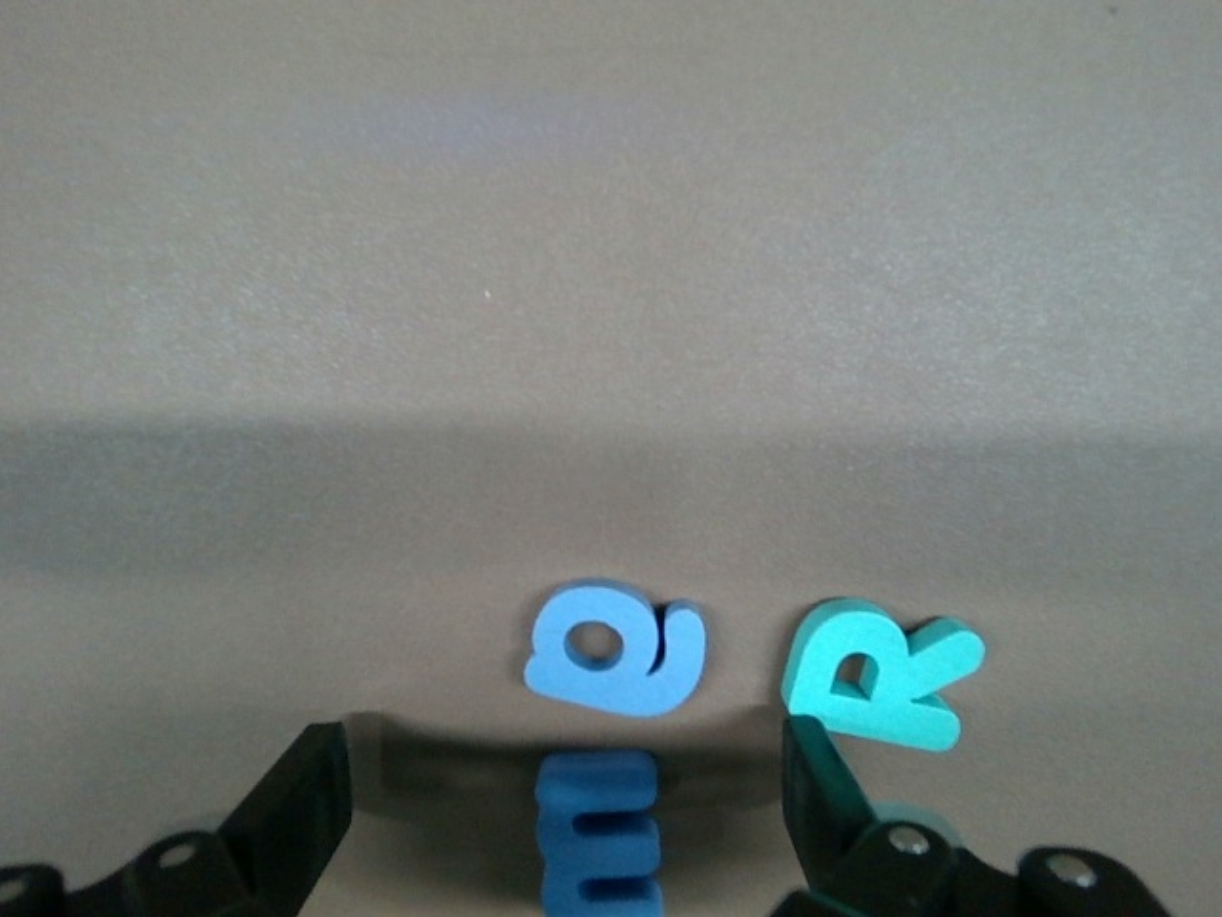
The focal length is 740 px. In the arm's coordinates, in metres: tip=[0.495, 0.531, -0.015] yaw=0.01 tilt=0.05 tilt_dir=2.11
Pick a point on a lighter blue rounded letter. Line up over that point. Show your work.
Lighter blue rounded letter: at (617, 650)
Spot straight below the gripper: (566, 730)
Error right in the image: about 0.012 m
Error up in the image: about 0.024 m
Image right, in the arm's axes = (cos(yaw), sin(yaw)) = (cos(0.01), sin(0.01)) = (1.000, 0.010)
Image up, in the arm's axes = (-sin(yaw), cos(yaw)) = (-0.010, 1.000)
Move = error right * image right + error up * image up = 0.012 * (1.000, 0.010) + 0.024 * (-0.010, 1.000) = (0.012, 0.024) m
Target = tip + move = (0.495, 0.531) + (0.012, 0.024) = (0.507, 0.555) m
Distance to move = sqrt(0.012^2 + 0.024^2) = 0.027 m
Already lined up (within 0.02 m)? 0.027 >= 0.02, so no
